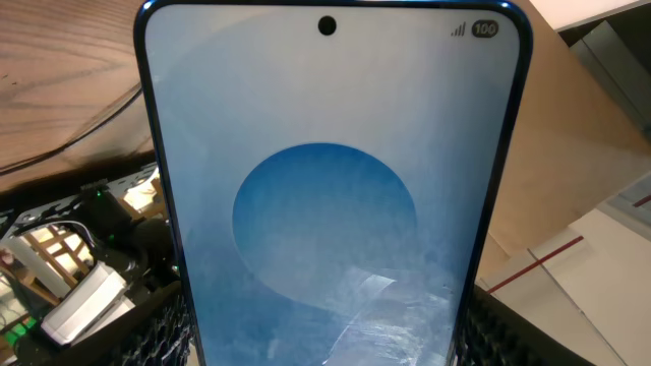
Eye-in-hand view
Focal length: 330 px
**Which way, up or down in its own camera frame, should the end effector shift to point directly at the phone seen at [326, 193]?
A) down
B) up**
B) up

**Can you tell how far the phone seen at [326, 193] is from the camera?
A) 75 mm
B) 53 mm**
A) 75 mm

